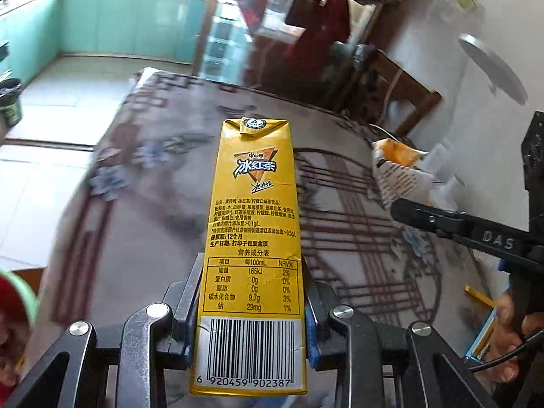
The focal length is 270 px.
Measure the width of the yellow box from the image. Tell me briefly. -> My estimate is 35 millimetres.
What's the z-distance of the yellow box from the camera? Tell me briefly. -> The depth is 74 millimetres.
